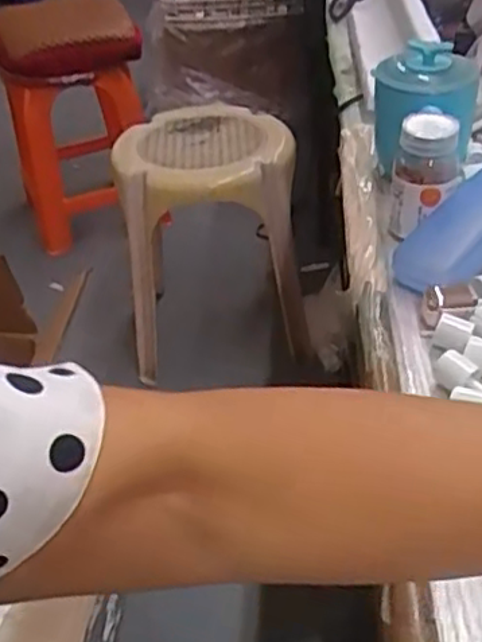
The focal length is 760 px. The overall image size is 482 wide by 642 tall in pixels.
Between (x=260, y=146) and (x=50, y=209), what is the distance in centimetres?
77.5

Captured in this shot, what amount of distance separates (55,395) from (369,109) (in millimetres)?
721

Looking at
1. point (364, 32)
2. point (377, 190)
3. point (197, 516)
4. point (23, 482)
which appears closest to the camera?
point (23, 482)

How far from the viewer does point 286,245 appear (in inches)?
61.04

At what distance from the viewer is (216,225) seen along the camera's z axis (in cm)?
195.6

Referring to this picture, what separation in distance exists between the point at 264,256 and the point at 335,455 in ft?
5.594

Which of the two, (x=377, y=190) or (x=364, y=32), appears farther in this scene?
(x=364, y=32)

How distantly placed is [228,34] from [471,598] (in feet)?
8.992

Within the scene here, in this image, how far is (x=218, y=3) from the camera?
2.723 meters

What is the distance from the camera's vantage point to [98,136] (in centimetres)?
229.8

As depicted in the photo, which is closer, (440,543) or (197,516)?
(440,543)

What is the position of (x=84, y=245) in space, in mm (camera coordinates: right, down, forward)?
(-401, -190, 2012)

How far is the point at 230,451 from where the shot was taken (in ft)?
0.799

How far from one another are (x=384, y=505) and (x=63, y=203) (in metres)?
1.863

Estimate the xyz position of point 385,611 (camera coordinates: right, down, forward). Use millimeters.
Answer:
(64, 128, 324)

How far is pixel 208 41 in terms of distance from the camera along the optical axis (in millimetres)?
2828

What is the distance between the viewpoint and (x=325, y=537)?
0.230 meters

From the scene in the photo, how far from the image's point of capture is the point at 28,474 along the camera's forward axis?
0.211m

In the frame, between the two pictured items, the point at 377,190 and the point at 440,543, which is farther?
the point at 377,190

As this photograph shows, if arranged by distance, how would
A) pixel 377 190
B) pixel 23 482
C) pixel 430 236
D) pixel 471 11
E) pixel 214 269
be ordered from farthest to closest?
pixel 214 269
pixel 471 11
pixel 377 190
pixel 430 236
pixel 23 482

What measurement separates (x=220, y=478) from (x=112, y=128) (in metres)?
2.135

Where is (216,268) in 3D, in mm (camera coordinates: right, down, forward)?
(-64, -135, 2018)

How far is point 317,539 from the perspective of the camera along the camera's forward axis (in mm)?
231
